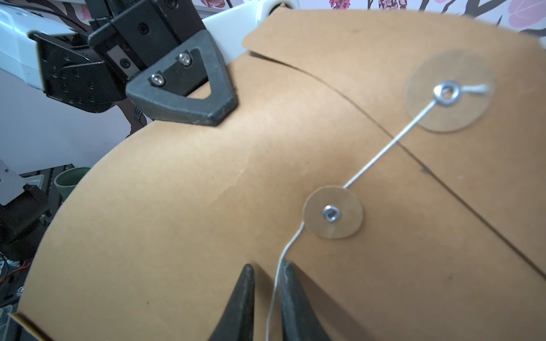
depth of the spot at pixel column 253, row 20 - 0.149 meters
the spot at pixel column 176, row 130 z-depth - 0.108 meters
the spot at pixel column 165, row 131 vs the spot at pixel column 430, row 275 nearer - the spot at pixel column 430, row 275
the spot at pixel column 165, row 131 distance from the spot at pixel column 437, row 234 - 0.133 meters
